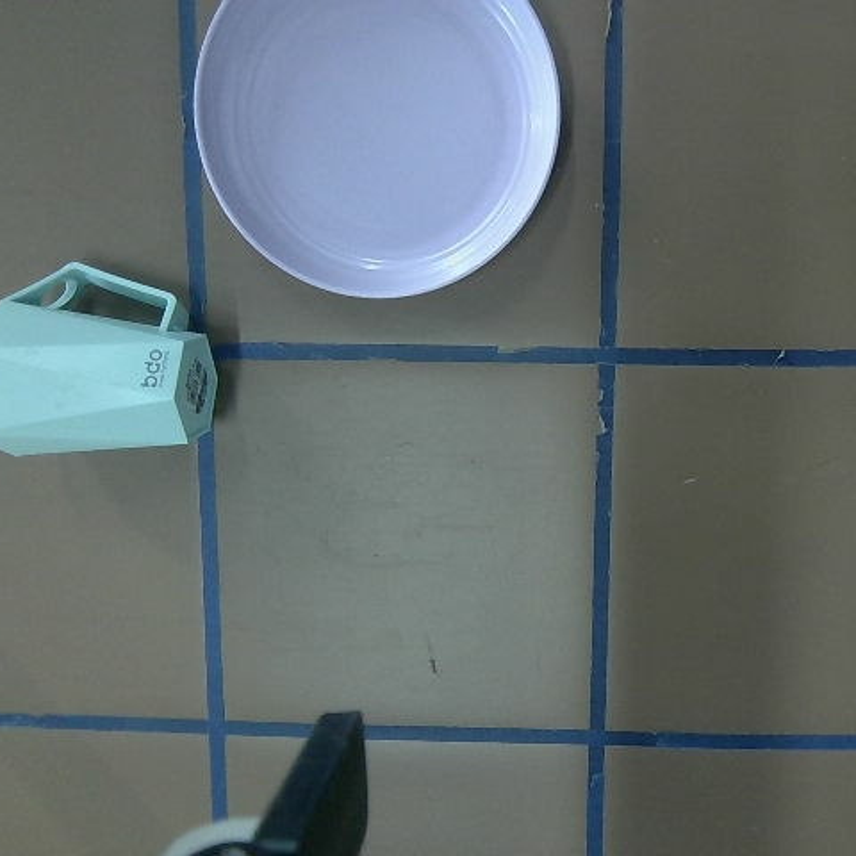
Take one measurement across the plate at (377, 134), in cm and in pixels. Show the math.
Actual span ≈ 19.5 cm
Edge pixels: (200, 148), (555, 148)
Apparent span = 555 − 200 = 355 px
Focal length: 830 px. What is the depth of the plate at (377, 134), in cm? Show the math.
Distance from the camera = focal length × actual span / apparent span = 830 × 19.5 / 355 = 45.6 cm
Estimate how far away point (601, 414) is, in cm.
49.2
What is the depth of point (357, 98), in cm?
46.9
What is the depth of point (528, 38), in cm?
45.3
